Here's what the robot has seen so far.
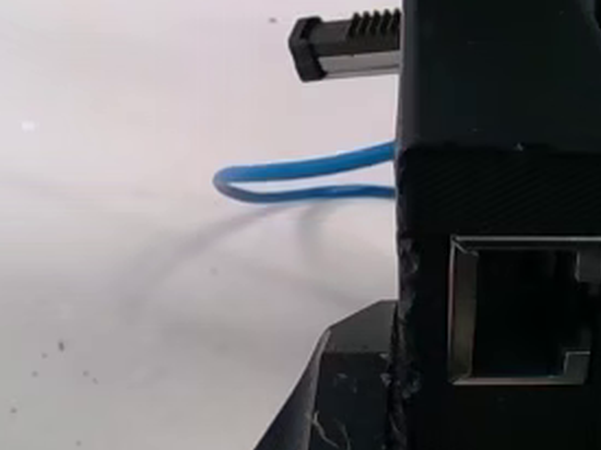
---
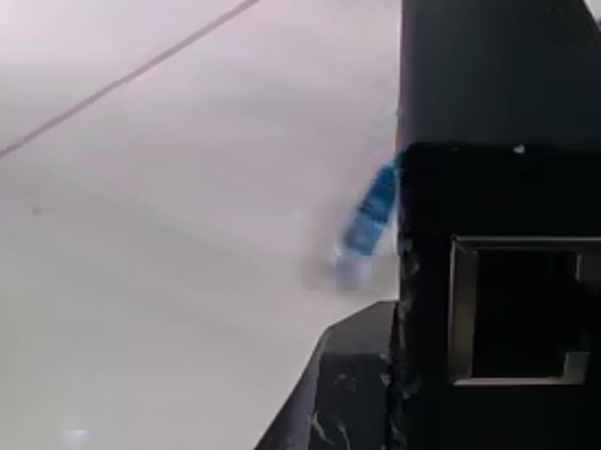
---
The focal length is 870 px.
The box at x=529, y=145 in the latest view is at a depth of 67 millimeters.
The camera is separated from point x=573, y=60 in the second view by 82 millimeters.
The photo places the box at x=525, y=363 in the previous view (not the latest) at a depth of 71 millimeters.
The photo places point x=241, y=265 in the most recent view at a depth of 250 millimeters.
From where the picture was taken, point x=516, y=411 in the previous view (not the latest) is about 72 millimeters away.
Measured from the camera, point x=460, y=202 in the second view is 68 millimeters away.
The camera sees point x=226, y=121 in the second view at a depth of 311 millimeters.
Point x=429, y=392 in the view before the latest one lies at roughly 73 millimeters from the camera.
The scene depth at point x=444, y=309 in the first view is 70 millimeters.
